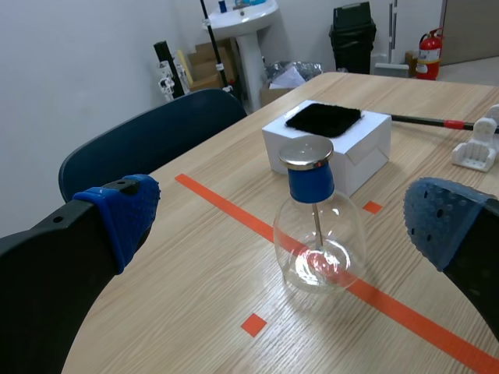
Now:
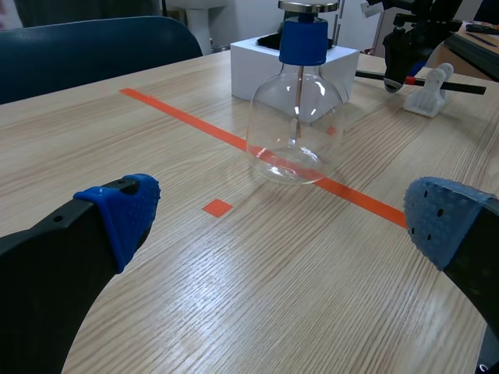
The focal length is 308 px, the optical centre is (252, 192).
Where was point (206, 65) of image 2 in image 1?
[250, 129]
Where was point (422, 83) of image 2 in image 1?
[472, 128]
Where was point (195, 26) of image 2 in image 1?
[246, 51]
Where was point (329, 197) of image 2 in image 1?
[358, 305]
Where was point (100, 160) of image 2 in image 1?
[160, 270]
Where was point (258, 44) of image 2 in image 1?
[287, 125]
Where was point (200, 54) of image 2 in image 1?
[245, 114]
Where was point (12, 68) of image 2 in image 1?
[94, 172]
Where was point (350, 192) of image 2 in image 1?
[381, 297]
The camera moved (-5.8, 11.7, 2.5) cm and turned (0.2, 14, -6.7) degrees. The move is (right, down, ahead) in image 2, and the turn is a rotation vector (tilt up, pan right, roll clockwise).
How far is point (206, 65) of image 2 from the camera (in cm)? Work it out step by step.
Match in image 1: (250, 129)
Lens distortion: small
Without the rotation = (250, 129) rotated by (-0.2, -14, 6.7) degrees = (181, 124)
Parallax in y = 124 − 65 = 59 px
Pixels from centre = 124 − 192 = -68 px
Depth = (focal length × move down − pixels from centre × move ahead) ÷ parallax = (308 × 11.7 − (-68) × 2.5) ÷ 59 = (3603.6 − (-170)) ÷ 59 = 3773.6 ÷ 59 = 64.0 cm
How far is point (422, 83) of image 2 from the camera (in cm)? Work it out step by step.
Match in image 1: (472, 128)
Lens distortion: small
Without the rotation = (472, 128) rotated by (-0.2, -14, 6.7) degrees = (378, 156)
Parallax in y = 156 − 83 = 73 px
Pixels from centre = 156 − 192 = -36 px
Depth = (focal length × move down − pixels from centre × move ahead) ÷ parallax = (308 × 11.7 − (-36) × 2.5) ÷ 73 = (3603.6 − (-90)) ÷ 73 = 3693.6 ÷ 73 = 50.6 cm
